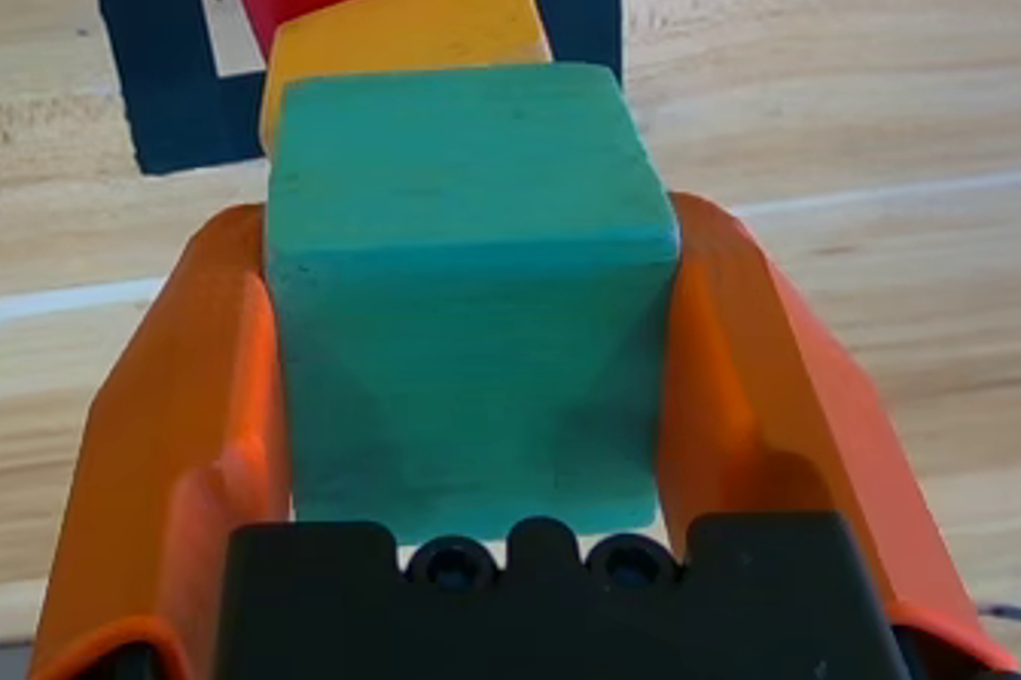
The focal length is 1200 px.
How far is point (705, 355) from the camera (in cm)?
11.0
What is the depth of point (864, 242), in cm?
26.8
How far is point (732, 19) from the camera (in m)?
0.240
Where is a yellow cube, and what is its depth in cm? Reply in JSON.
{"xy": [467, 13], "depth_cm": 17.3}
